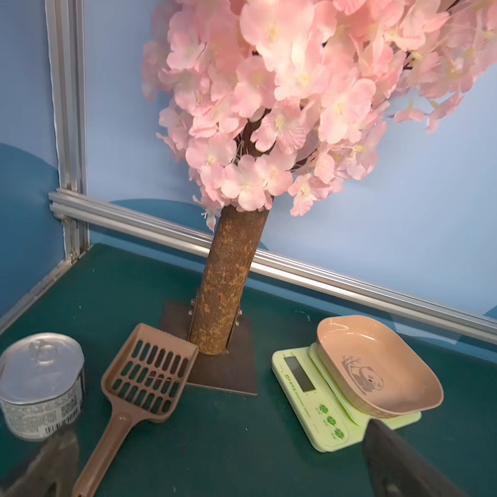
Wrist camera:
State the lateral offset of the brown slotted plastic scoop with respect to the gripper tips.
A) left 0.088 meters B) right 0.088 meters
Answer:
A
Would a 0.1 meters advance of the TCP along its approach vector fall short of the rough rusty trunk at <240, 226>?
A) No B) Yes
Answer:
B
How far away from the fingertips is the glossy pink dish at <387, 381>?
A) 0.355 meters B) 0.042 meters C) 0.086 meters D) 0.174 meters
Answer:
A
Follow the gripper's pointing line: does it get within 0.01 meters of the rough rusty trunk at <240, 226>?
A) Yes B) No
Answer:
B
Quick one: depth of the brown slotted plastic scoop?
A) 0.333 meters B) 0.167 meters C) 0.042 meters D) 0.084 meters
Answer:
A
